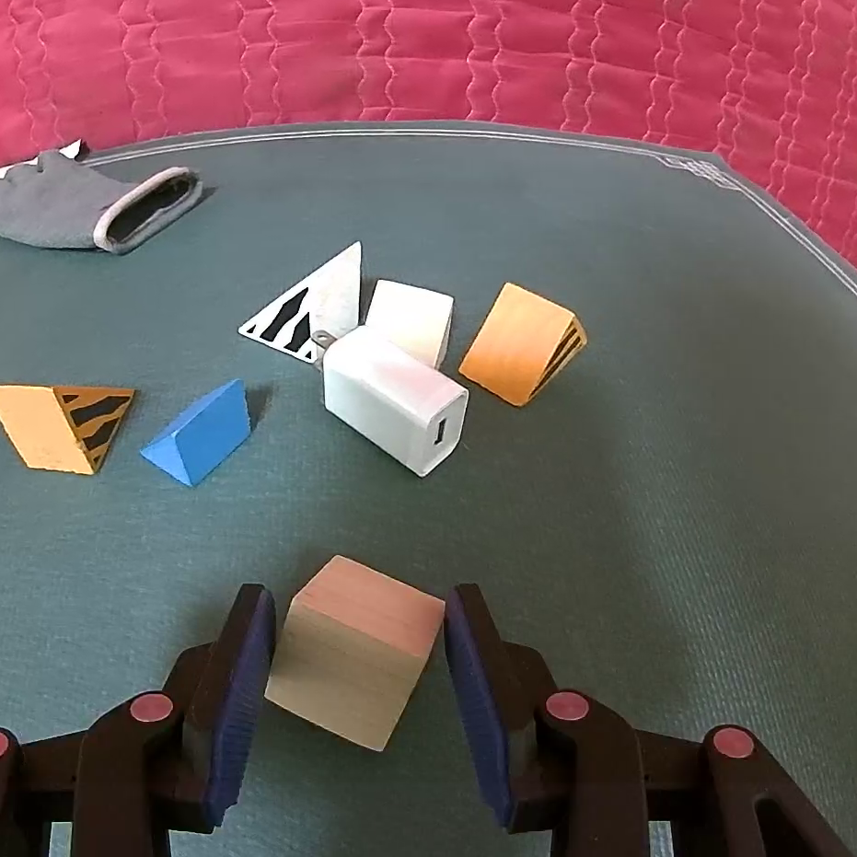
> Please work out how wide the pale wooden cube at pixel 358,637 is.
29mm
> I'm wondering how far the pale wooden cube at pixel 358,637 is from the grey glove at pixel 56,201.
336mm
